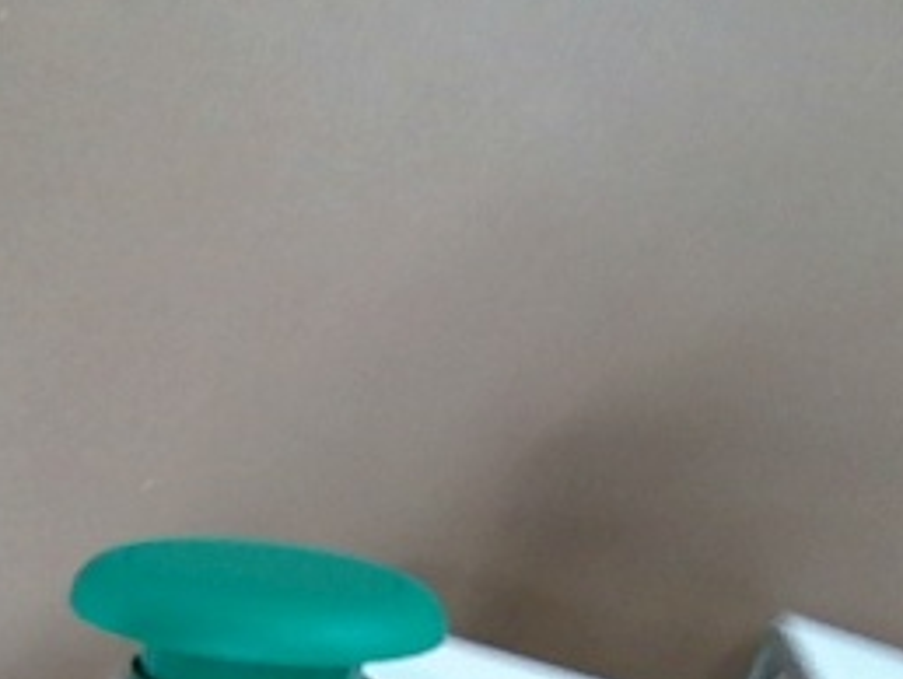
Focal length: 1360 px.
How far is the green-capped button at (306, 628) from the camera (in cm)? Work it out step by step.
Actual span: about 3.6 cm
Edges: (99, 628), (446, 628)
Apparent span = 446 - 99 = 347 px
Distance = focal length * actual span / apparent span = 1360 * 3.6 / 347 = 14.1 cm
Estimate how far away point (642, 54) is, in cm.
42.6
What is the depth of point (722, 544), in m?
0.473
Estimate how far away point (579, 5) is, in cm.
42.4
